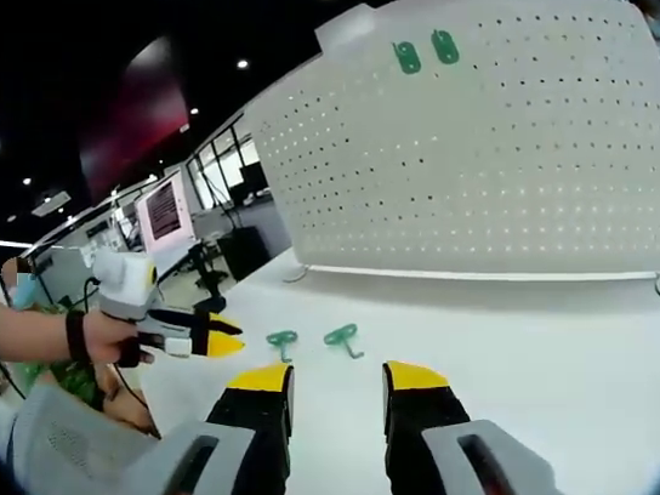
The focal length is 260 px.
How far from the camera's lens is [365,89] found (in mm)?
297

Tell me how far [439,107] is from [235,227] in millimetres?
2839

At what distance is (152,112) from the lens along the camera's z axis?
50.6cm

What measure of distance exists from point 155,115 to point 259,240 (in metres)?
2.157

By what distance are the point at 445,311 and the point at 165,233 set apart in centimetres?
84.6

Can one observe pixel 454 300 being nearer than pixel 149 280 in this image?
No

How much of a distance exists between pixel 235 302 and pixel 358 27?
9.480ft

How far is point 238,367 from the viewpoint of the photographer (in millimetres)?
321

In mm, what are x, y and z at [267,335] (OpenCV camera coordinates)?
(-98, 137, 377)

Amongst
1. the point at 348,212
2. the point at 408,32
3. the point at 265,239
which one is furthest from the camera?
the point at 265,239

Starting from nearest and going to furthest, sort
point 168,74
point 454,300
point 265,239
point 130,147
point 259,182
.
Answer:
point 454,300
point 168,74
point 130,147
point 265,239
point 259,182

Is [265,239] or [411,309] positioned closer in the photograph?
[411,309]

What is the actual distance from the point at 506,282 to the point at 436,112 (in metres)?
0.246

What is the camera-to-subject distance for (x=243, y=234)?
2.613 metres

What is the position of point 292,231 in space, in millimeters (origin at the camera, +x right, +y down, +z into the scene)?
(-77, -34, 533)

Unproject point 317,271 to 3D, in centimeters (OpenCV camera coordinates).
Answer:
(-2.7, 5.0, 54.1)

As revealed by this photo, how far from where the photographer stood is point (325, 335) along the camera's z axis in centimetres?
33.7

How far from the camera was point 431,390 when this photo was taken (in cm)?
7.7

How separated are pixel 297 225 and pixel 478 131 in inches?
14.71

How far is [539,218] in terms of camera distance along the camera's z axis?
0.236m

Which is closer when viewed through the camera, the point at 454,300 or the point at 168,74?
the point at 454,300

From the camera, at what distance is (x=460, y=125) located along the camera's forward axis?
25.0cm

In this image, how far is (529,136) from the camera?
20.2 cm
